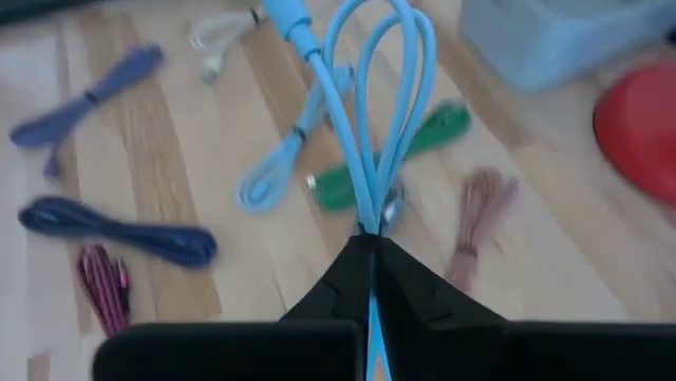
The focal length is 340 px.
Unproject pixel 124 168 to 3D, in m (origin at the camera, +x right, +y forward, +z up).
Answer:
(-0.193, 0.310, 0.022)

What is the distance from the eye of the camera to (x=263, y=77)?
351 mm

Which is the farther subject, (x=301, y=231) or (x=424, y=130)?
(x=424, y=130)

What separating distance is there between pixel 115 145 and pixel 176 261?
0.142 meters

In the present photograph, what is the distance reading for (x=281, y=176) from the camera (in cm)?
29.2

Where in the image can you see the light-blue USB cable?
[370,118]

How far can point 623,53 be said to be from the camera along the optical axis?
0.310 m

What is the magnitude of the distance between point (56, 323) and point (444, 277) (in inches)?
11.24

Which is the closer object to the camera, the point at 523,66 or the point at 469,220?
the point at 469,220

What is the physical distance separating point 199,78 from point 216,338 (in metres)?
0.369

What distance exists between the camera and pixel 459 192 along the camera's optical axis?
28.5cm

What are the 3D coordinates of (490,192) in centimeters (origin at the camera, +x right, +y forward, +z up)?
(12.1, 27.4, 0.1)

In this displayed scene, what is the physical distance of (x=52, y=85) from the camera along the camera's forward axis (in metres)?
0.360

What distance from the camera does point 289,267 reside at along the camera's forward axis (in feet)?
0.862

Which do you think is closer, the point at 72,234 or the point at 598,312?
the point at 598,312

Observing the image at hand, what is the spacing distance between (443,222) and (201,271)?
0.628 ft

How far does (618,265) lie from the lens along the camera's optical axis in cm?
25.3

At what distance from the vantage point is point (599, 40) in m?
0.268
